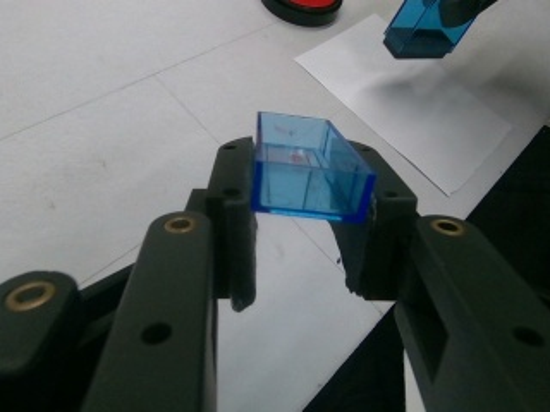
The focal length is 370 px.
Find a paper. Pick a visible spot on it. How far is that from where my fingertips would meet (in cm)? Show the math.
Where the fingertips would meet: at (284, 190), depth ≈ 10.8 cm
Paper: at (403, 95), depth ≈ 28.2 cm
Forward = object depth − fingertip depth = 28.2 − 10.8 = 17.4 cm
Right of the fingertips ≈ 9.7 cm
Down from the fingertips ≈ -7.9 cm
Distance = √(forward² + right² + down²) = √(17.4² + 9.7² + (-7.9)²) = 21.4 cm
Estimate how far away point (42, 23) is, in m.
0.239
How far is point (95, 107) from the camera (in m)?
0.217
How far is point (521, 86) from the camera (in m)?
0.323
